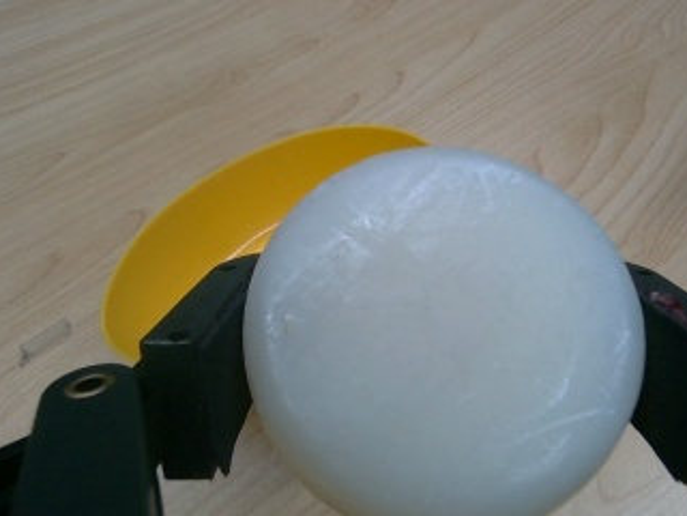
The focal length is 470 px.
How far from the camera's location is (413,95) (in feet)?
0.879

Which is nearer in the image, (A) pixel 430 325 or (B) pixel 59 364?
(A) pixel 430 325

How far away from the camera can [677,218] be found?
214 millimetres

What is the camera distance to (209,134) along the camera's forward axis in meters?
0.261

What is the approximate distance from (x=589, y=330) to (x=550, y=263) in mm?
11

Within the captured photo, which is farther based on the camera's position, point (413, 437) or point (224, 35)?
point (224, 35)

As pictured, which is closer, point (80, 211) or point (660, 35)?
point (80, 211)

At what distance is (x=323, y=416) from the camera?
67 mm

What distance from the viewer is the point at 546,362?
0.065 meters

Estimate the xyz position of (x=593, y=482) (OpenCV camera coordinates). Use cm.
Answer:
(9.1, 8.2, 16.2)

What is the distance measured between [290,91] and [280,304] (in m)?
0.229

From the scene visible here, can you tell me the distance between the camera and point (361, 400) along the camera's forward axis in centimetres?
6.6

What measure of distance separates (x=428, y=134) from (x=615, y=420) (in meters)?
0.209

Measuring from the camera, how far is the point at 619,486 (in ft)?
0.524

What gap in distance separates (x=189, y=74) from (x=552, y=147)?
217 millimetres

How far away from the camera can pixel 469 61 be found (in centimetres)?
28.1

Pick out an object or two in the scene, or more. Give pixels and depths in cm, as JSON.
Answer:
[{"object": "smooth white plastic dome", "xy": [443, 332], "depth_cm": 6.8}, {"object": "round yellow plastic bowl", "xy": [194, 231], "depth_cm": 17.3}]

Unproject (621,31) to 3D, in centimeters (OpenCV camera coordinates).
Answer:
(18.3, -14.9, 28.9)
